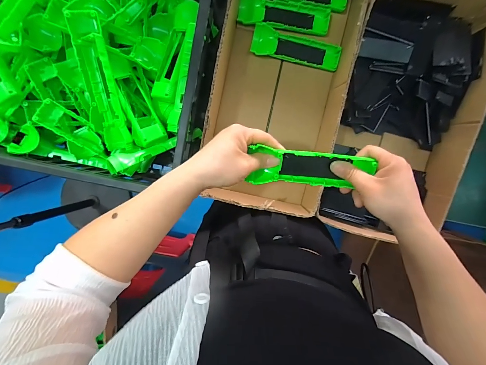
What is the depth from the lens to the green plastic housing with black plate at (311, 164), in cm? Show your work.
Edge pixels: (247, 153), (378, 163)
Actual size parallel to the image plane ≈ 16.7 cm
Apparent size = √((378 − 247)² + (163 − 153)²) = 131 px
Focal length ≈ 240 px
Depth = focal length × actual size / apparent size = 240 × 16.7 / 131 = 30.6 cm
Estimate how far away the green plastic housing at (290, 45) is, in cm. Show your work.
Edge pixels: (252, 37), (340, 56)
Actual size parallel to the image plane ≈ 16.3 cm
Apparent size = √((340 − 252)² + (56 − 37)²) = 90 px
Depth = focal length × actual size / apparent size = 240 × 16.3 / 90 = 43.5 cm
